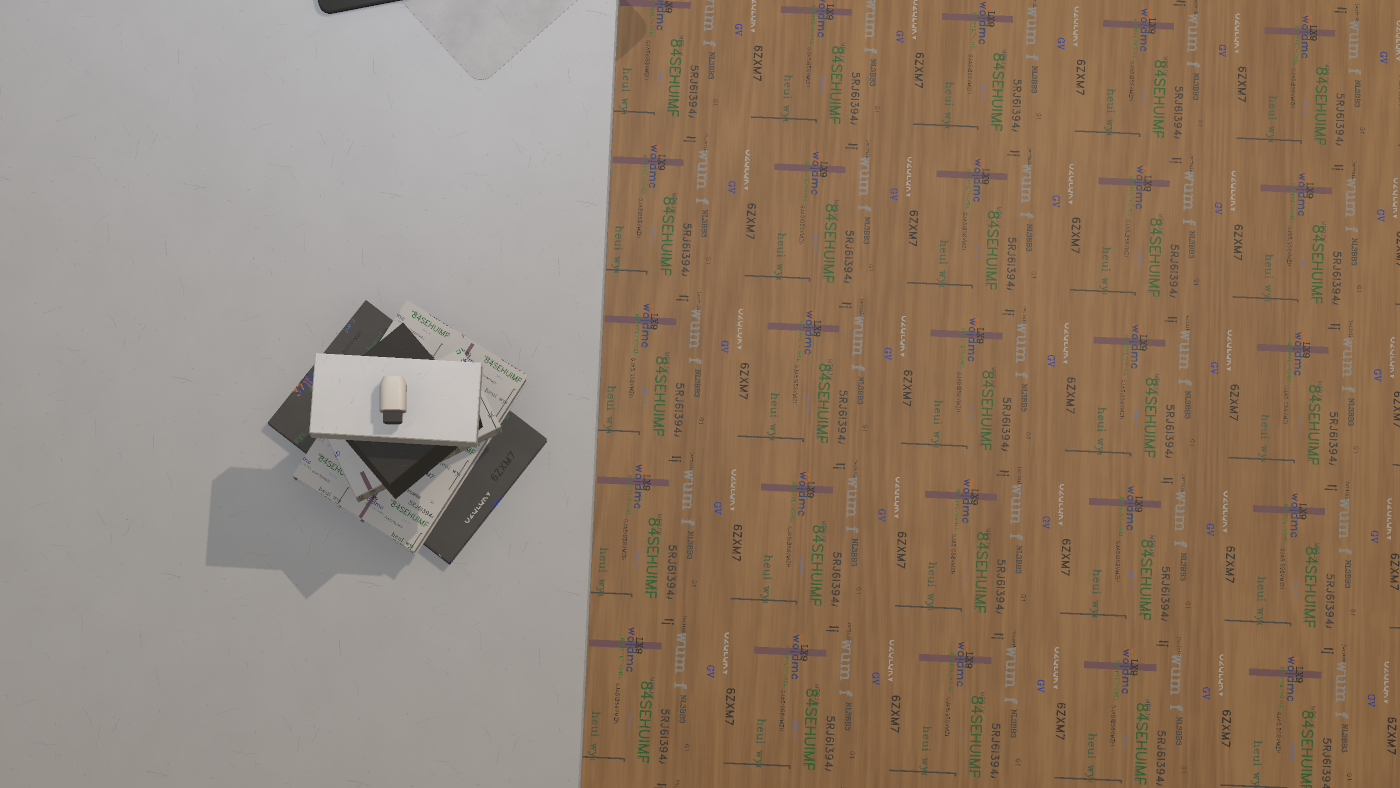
How far apart are the spot at pixel [675, 486] and the plug at pixel [393, 399] in real space, point to point? Roughly is fine.
Answer:
The segment joining the spot at pixel [675, 486] and the plug at pixel [393, 399] has a length of 3 ft.
Which is farther from the spot the photo was taken from, the plug at pixel [393, 399] or the spot at pixel [1238, 126]?
Answer:
In this photo, of the plug at pixel [393, 399] and the spot at pixel [1238, 126], the more distant one is the spot at pixel [1238, 126].
Would you say the spot at pixel [675, 486] is behind the spot at pixel [425, 537], depth-wise, from the camera's view?
Answer:
yes
Tell me how far into the scene the spot at pixel [397, 321] sits, measured from the camera. Roughly is fine.
Answer:
The depth of the spot at pixel [397, 321] is 14 ft.
distance the spot at pixel [406, 475] and the spot at pixel [1238, 126]
Roughly is fine.
Answer:
From the spot at pixel [406, 475] to the spot at pixel [1238, 126] it is 4 ft.
Checking: how far is the spot at pixel [406, 475] from my camera right now? Roughly is fine.
Answer:
The camera sees the spot at pixel [406, 475] at a depth of 13 ft.
Let me know the depth of the spot at pixel [443, 554]. Roughly is fine.
Answer:
From the viewpoint of this photo, the spot at pixel [443, 554] is 14 ft away.
